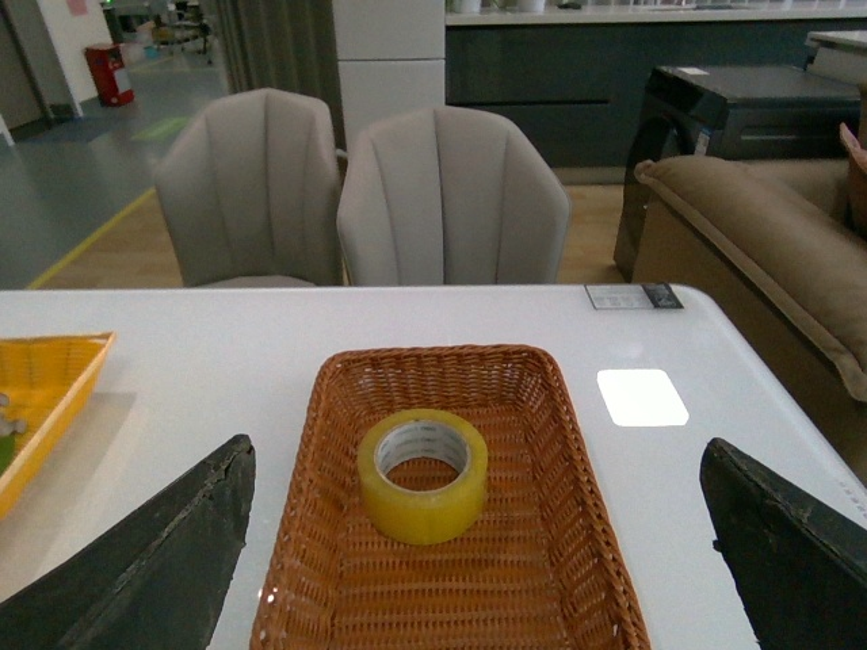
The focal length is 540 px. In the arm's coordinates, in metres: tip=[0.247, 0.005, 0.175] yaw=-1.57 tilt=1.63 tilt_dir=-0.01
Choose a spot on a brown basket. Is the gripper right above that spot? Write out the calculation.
Brown basket: pixel (556, 543)
Going straight down, the gripper lands: below the image
Error right in the image ≈ 0.082 m
Error up in the image ≈ 0.232 m
Image right, in the arm's axes = (cos(yaw), sin(yaw)) = (cos(-1.57), sin(-1.57)) = (0.001, -1.000)
Image up, in the arm's axes = (-sin(yaw), cos(yaw)) = (1.000, 0.001)
Move = error right × image right + error up × image up = 0.082 × (0.001, -1.000) + 0.232 × (1.000, 0.001) = (0.232, -0.082) m
Target = tip + move = (0.247, 0.005) + (0.232, -0.082) = (0.479, -0.077) m
Distance to move = √(0.232² + (-0.082)²) = 0.246 m
Lined up (within 0.02 m)? 0.246 ≥ 0.02, so no
